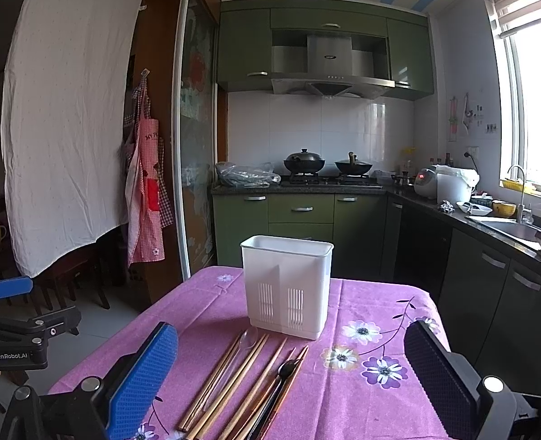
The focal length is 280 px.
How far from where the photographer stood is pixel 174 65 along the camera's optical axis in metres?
1.237

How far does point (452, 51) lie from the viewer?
5.059ft

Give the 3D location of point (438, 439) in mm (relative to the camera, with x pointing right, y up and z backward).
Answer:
(196, -253, -203)

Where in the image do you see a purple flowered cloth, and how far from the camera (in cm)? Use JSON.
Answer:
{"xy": [357, 426], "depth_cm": 25.3}

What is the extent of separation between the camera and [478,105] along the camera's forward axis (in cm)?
138.6

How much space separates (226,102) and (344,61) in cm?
107.0

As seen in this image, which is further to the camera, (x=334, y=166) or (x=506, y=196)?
(x=334, y=166)

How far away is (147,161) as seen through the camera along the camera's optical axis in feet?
4.395

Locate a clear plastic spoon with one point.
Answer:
(244, 344)

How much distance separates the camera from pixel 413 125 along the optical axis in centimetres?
226.0

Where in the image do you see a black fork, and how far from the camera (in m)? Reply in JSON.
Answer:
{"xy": [276, 392], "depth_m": 0.320}

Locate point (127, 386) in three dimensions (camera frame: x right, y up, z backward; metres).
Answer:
(-0.048, -0.052, -0.069)

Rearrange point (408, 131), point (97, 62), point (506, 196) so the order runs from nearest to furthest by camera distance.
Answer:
point (97, 62), point (506, 196), point (408, 131)

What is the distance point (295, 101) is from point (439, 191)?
1.497 meters

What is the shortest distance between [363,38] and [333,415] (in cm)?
247.6

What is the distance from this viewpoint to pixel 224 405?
298 millimetres

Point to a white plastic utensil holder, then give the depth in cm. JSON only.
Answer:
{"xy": [287, 286], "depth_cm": 42.6}

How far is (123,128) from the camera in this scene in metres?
1.360

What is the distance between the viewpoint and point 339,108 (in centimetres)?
230.1

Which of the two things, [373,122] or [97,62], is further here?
[373,122]

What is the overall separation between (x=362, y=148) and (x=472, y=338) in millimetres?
1905
